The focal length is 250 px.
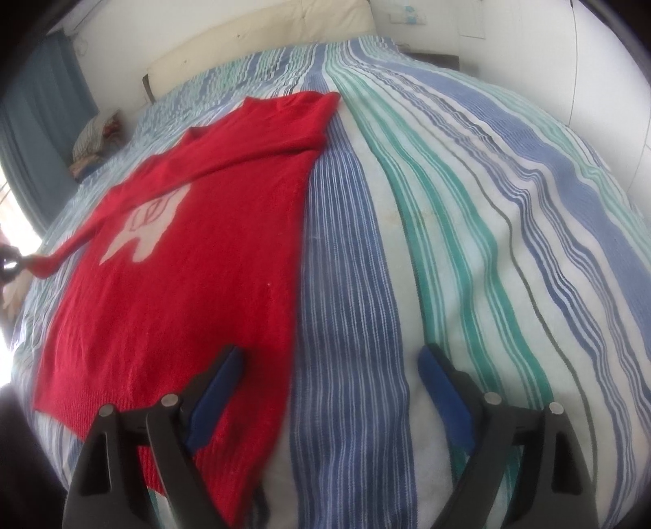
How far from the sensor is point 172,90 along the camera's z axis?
110.6 cm

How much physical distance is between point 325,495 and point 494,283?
114 mm

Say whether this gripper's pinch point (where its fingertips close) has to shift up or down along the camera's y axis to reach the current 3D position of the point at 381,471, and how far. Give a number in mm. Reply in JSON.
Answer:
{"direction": "down", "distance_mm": 31}

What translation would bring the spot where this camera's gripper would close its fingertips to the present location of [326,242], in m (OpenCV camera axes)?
(-0.002, -0.056, 0.000)

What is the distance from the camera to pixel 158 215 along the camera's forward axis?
7.91 inches

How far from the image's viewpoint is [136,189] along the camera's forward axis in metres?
0.290

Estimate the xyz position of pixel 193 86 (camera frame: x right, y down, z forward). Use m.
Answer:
(-0.844, -1.203, 1.041)

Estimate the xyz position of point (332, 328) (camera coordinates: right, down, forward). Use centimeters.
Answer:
(0.2, 2.0, 10.2)

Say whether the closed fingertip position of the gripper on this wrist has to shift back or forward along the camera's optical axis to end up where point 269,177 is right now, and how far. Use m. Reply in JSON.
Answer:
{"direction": "forward", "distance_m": 0.048}

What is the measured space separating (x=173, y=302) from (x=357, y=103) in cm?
31.3

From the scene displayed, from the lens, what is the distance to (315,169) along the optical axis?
0.596 ft

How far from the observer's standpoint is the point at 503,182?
132 mm

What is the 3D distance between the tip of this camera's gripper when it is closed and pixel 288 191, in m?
0.103

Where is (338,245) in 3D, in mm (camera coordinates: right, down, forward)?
(5, -17, 126)

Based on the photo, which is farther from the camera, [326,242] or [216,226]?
[216,226]

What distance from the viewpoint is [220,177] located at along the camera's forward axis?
0.202 metres

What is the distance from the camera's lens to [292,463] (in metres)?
0.076

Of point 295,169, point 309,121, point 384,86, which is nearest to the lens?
point 295,169

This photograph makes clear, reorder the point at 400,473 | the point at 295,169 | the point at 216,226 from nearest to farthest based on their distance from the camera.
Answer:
1. the point at 400,473
2. the point at 216,226
3. the point at 295,169

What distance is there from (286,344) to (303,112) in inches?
11.23

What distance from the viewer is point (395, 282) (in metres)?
0.107

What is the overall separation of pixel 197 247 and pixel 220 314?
0.193 ft

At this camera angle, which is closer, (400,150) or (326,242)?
(326,242)

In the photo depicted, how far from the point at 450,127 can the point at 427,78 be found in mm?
219

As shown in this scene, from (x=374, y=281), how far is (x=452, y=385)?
56 millimetres

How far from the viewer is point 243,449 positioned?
0.080m

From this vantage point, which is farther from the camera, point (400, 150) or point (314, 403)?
point (400, 150)
